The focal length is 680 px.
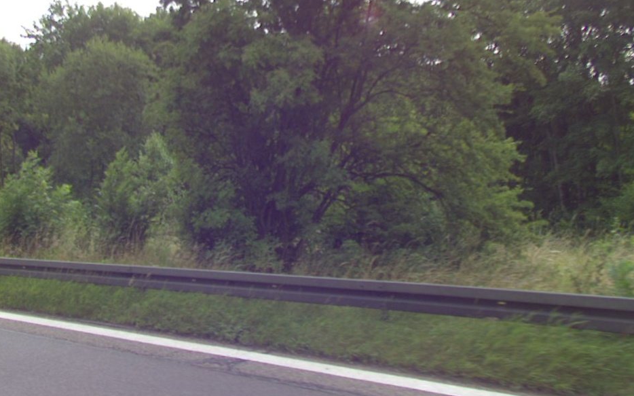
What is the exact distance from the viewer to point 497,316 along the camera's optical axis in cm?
672

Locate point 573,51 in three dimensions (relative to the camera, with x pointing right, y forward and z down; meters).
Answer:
(12.68, 36.45, -7.11)

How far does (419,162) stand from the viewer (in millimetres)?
13042

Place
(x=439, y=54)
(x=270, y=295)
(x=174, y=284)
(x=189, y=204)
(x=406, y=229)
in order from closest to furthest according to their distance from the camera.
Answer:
(x=270, y=295) → (x=174, y=284) → (x=439, y=54) → (x=406, y=229) → (x=189, y=204)

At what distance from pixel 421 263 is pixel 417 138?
219cm

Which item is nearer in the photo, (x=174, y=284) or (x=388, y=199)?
(x=174, y=284)

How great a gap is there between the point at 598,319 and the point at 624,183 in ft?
86.9

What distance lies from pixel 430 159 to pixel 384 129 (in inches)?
40.2

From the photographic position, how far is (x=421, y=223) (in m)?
11.9

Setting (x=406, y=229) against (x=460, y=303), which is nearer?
(x=460, y=303)

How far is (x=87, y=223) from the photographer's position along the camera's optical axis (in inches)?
609

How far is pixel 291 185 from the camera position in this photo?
41.0 feet

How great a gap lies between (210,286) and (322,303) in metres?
1.48

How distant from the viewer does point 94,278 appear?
32.0ft

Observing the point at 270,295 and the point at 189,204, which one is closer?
the point at 270,295

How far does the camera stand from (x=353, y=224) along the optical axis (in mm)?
13544

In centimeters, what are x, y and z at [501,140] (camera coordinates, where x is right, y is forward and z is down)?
(306, 1211, -94)

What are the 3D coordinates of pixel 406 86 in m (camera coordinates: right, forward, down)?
(1.43, 11.55, -1.79)

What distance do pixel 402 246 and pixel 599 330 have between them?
6.18 metres

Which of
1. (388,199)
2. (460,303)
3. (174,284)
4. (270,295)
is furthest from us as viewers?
(388,199)

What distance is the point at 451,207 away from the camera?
1400 cm

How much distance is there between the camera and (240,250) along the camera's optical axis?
11878 mm

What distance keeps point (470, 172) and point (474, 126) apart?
850mm
